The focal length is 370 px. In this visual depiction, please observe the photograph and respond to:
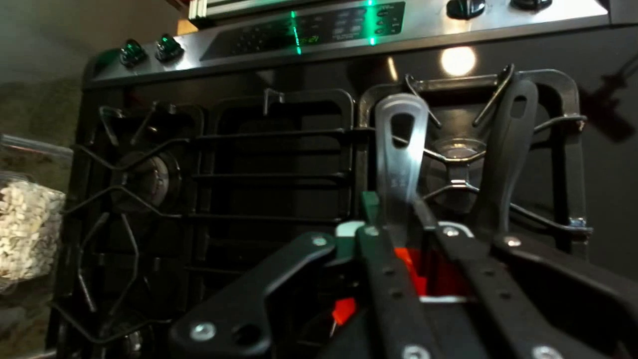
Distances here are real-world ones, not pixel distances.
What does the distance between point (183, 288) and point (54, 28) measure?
75.9 cm

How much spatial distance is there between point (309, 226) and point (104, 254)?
0.310 meters

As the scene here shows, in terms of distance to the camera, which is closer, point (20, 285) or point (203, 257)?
point (203, 257)

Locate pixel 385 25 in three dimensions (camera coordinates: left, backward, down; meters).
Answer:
(-0.084, -0.481, -0.204)

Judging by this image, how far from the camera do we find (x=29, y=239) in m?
0.587

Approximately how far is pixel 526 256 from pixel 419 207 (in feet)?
0.156

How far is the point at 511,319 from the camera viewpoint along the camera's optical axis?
79 mm

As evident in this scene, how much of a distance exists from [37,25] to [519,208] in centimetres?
101.0

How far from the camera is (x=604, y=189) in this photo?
35.3cm

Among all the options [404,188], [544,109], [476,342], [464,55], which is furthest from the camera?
[464,55]

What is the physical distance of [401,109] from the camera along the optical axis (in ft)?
0.487

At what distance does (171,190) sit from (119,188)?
0.066 meters

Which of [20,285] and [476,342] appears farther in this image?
[20,285]

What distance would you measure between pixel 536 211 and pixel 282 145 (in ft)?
0.966

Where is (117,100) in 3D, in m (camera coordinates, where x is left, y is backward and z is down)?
(0.337, -0.605, -0.133)

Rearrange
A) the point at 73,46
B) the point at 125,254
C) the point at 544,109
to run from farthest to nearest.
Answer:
the point at 73,46, the point at 125,254, the point at 544,109

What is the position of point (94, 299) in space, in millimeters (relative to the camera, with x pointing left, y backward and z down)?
(314, -508, 165)

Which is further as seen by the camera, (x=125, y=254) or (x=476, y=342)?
(x=125, y=254)

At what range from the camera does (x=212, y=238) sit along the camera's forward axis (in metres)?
0.472

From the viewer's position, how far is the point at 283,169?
18.55 inches

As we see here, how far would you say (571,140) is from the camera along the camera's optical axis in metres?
0.347

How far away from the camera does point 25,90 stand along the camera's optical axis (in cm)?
70.4

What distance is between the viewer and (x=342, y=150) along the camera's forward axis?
1.397ft
